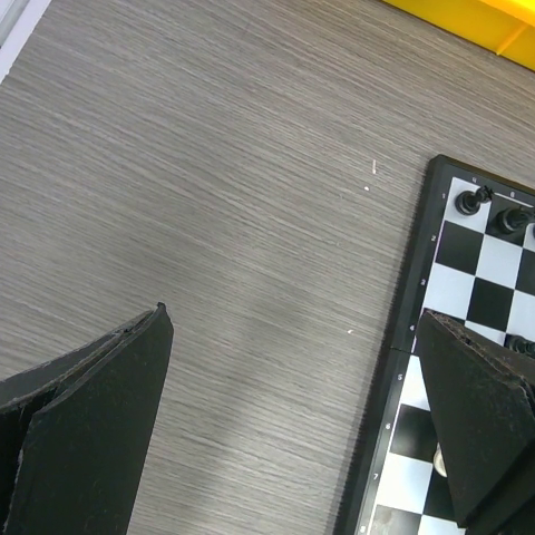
(1) Which side should I shove the square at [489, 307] from, right or left, so it slides out of the frame across the more distant side edge?
Solution: right
(2) Sideways bump of the square with the gripper: leading edge is right or left, camera view?
Solution: right
